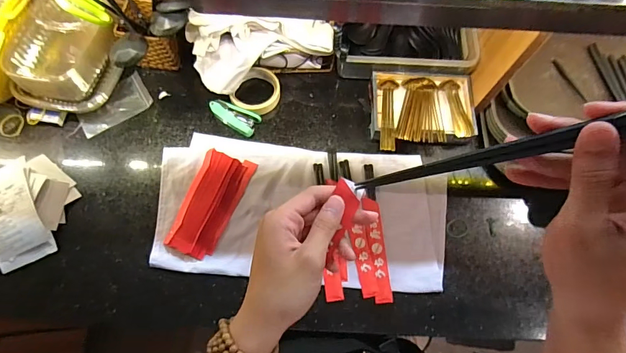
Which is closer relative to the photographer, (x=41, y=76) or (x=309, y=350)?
(x=309, y=350)

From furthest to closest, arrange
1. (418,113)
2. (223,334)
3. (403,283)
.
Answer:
(418,113) > (403,283) > (223,334)

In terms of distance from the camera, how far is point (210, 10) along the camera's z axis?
0.555 metres

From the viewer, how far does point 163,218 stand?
604mm

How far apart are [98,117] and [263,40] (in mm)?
317

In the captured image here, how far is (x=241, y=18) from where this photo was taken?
59.1 centimetres

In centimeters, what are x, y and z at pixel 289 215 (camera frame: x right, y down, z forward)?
(-2.0, 3.2, 31.7)

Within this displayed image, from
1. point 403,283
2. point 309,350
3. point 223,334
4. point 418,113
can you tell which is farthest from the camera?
point 418,113

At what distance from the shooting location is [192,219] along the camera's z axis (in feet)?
1.935

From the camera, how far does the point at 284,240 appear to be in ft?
1.013

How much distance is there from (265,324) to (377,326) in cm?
30.8

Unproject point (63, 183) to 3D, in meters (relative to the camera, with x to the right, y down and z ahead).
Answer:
(-0.393, 0.011, 0.602)

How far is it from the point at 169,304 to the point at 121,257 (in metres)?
0.104

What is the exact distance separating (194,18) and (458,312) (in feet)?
1.958

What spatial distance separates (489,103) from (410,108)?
0.133 metres

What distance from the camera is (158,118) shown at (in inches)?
26.15

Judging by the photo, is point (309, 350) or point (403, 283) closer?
point (309, 350)

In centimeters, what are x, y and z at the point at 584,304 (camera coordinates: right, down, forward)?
(16.8, 7.9, 23.6)

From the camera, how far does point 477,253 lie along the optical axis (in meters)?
0.601

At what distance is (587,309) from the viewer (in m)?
0.237

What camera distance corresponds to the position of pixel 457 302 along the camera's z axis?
1.892 ft

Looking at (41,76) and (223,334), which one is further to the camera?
(41,76)

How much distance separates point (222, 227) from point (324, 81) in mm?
325
